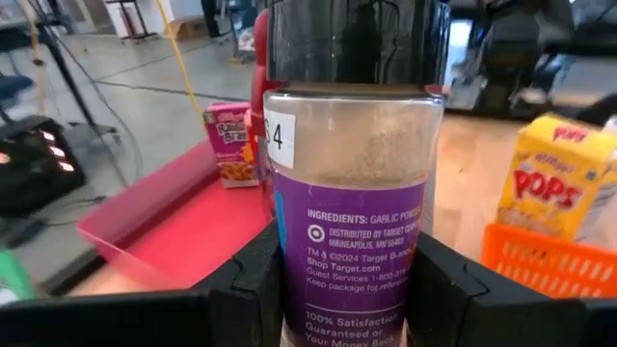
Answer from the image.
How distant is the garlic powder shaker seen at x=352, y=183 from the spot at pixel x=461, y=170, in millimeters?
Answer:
456 millimeters
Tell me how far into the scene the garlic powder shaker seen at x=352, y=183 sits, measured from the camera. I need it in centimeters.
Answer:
6.4 centimeters
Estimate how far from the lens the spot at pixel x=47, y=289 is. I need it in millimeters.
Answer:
317 millimeters
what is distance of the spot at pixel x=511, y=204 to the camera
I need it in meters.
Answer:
0.327 meters
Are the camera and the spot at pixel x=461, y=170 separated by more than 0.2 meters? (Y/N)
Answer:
Y
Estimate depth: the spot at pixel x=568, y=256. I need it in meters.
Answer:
0.262 meters
